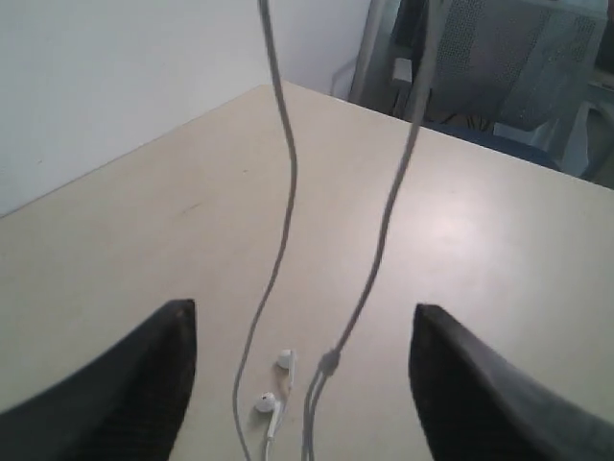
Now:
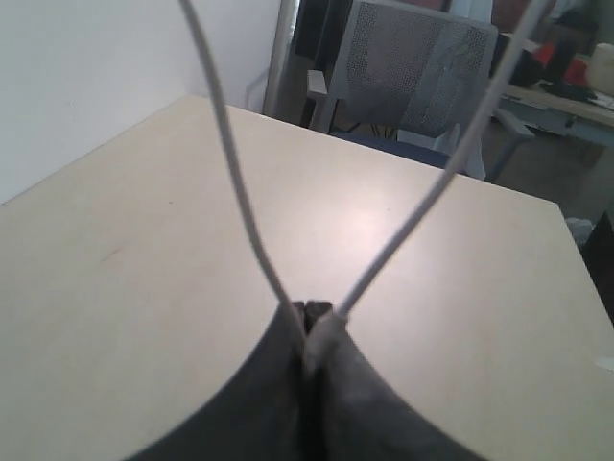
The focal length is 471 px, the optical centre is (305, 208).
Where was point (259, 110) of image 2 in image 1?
[344, 97]
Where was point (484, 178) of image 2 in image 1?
[580, 175]
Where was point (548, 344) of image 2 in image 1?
[600, 337]
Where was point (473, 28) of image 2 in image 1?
[581, 16]
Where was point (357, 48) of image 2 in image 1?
[452, 37]
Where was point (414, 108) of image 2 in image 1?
[511, 99]
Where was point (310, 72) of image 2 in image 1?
[398, 60]
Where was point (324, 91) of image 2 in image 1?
[409, 79]
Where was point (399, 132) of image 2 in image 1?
[496, 125]
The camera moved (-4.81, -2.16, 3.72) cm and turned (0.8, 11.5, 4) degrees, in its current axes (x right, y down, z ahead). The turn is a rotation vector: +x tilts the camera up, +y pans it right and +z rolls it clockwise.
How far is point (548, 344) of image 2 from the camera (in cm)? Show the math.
Match in image 1: (600, 337)
Lens distortion: small
Without the rotation = (600, 337) rotated by (-0.8, -11.5, -4) degrees = (490, 315)
Shift in x = 490 - 548 = -58 px
Pixels from centre = 490 - 305 = 185 px
Depth = (focal length × move right - pixels from centre × move ahead) / shift = (471 × (-4.81) - 185 × 3.72) / (-58) = (-2265.51 - 688.2) / (-58) = -2953.71 / (-58) = 50.9 cm
